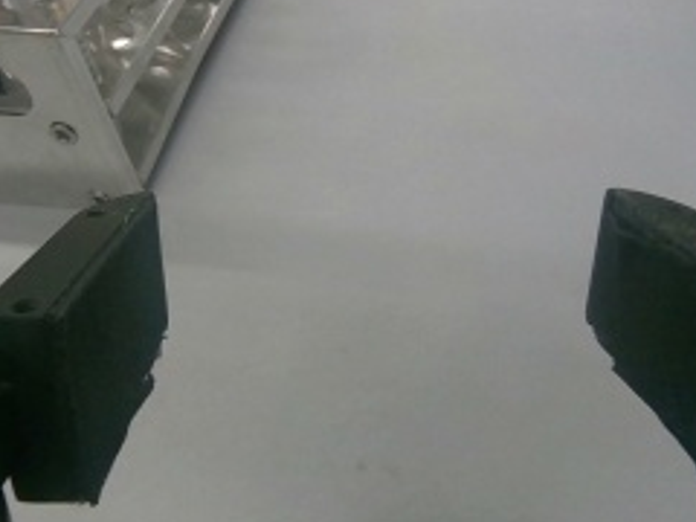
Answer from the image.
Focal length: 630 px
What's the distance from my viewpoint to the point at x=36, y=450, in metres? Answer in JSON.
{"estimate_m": 0.071}

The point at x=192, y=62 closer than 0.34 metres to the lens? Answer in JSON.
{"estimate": true}

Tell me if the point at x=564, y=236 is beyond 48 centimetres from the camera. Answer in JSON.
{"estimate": false}

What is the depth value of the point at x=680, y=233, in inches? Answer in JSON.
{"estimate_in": 3.3}

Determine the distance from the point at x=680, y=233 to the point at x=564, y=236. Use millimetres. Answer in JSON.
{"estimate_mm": 121}

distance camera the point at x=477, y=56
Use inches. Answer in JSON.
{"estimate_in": 10.4}

